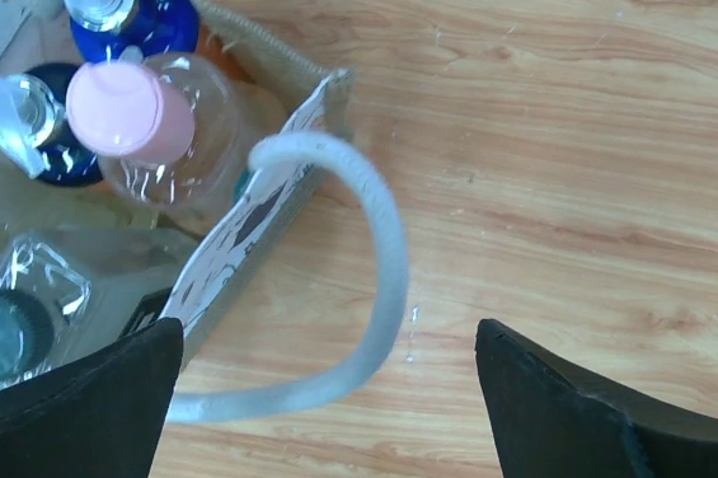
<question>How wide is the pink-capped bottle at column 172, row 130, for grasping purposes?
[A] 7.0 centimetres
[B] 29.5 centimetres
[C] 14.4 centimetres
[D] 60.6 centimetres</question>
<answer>A</answer>
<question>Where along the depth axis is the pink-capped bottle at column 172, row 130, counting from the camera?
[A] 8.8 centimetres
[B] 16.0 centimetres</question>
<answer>B</answer>
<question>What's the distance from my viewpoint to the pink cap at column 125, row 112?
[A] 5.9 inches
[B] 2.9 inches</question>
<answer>A</answer>
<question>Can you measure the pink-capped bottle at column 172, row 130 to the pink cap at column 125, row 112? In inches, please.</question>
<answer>0.6 inches</answer>
